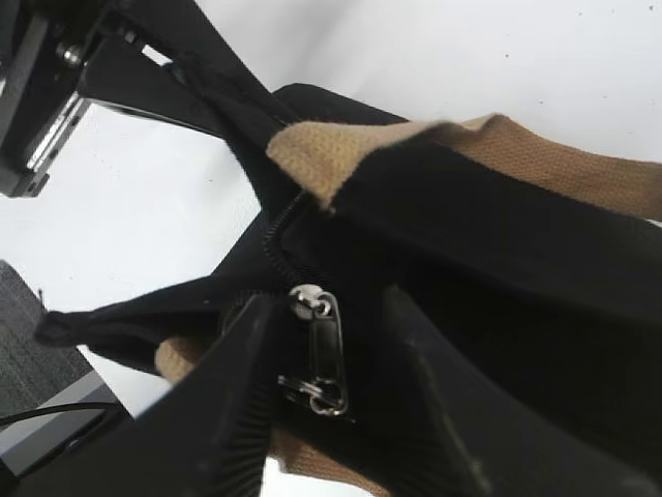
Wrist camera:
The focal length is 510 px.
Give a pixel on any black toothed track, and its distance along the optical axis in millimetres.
x=274, y=233, 129 mm

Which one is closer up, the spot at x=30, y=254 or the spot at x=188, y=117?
The spot at x=188, y=117.

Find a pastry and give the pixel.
Not in view.

